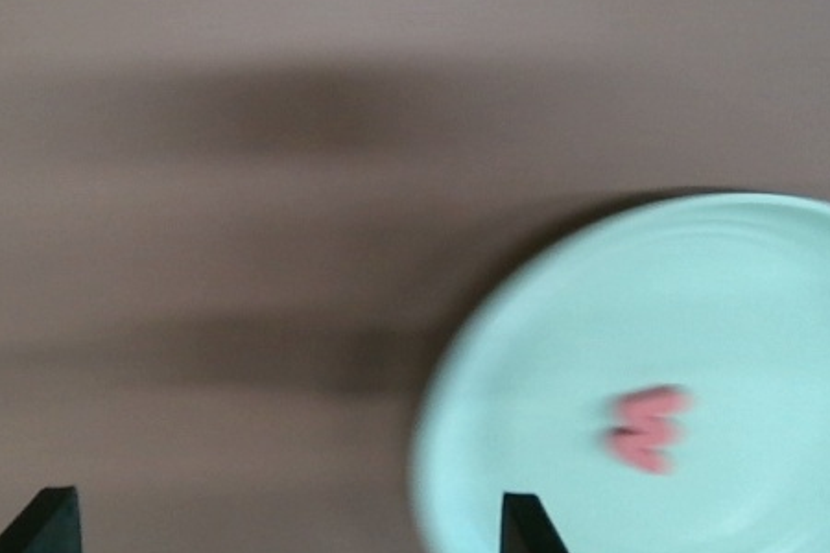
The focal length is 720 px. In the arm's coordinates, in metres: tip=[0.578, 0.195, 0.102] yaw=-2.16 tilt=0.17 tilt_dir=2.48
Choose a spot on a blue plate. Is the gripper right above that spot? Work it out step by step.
Blue plate: at (768, 308)
Going straight down, the gripper lands at: (315, 329)
Gap right in the picture ≈ 0.163 m
Gap up in the picture ≈ 0.009 m
Picture right, in the arm's axes = (cos(yaw), sin(yaw)) = (cos(-2.16), sin(-2.16)) = (-0.556, -0.831)
Picture up, in the arm's axes = (-sin(yaw), cos(yaw)) = (0.831, -0.556)
Move = gap right × picture right + gap up × picture up = 0.163 × (-0.556, -0.831) + 0.009 × (0.831, -0.556) = (-0.083, -0.140) m
Target = tip + move = (0.578, 0.195) + (-0.083, -0.140) = (0.495, 0.055) m
Distance to move = √((-0.083)² + (-0.140)²) = 0.163 m
Lined up (within 0.02 m)? 0.163 ≥ 0.02, so no
